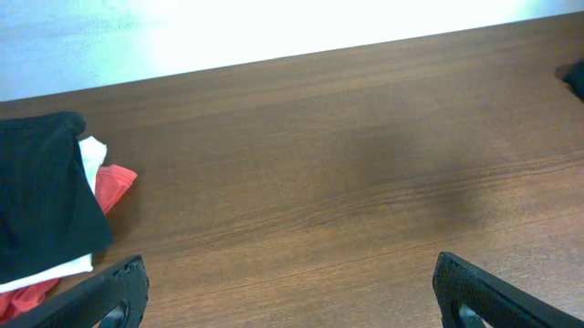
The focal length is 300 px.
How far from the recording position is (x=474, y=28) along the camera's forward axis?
2.431 feet

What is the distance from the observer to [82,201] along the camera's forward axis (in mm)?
390

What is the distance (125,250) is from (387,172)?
0.411 m

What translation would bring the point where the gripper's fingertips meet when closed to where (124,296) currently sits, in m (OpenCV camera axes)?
(-0.046, 0.003, -0.013)

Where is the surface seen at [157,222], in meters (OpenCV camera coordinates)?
(-0.203, 0.086, 0.439)

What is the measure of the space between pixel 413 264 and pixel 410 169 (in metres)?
0.159

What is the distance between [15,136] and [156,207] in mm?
205

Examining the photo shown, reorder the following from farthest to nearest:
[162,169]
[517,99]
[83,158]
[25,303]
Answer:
[517,99] > [162,169] > [83,158] > [25,303]

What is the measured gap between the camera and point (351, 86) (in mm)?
616

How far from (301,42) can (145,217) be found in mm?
485

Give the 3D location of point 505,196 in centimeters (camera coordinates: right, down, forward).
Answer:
(32.6, 4.8, 45.0)

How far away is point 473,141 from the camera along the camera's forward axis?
519mm

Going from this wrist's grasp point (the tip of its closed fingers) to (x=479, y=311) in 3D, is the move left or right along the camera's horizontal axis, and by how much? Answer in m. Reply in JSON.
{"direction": "right", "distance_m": 0.048}

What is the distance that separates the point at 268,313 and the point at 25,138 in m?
0.403

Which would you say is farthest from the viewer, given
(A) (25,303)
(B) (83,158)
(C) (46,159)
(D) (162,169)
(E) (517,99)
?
(E) (517,99)

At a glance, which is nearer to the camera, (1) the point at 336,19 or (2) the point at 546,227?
(2) the point at 546,227

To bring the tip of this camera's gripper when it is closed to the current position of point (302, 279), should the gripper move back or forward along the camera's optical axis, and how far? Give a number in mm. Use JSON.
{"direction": "forward", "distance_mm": 291}

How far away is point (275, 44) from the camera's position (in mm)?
658

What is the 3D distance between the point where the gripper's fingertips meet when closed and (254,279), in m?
0.319

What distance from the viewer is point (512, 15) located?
0.739 metres

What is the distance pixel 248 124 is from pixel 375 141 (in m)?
0.234

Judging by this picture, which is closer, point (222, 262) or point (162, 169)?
point (222, 262)

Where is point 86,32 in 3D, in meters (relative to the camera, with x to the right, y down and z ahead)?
(-0.390, -0.250, 0.551)

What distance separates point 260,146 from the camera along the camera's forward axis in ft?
1.721

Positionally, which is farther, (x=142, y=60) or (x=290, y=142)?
(x=142, y=60)

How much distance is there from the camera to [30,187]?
1.167 ft

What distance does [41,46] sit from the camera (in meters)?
0.552
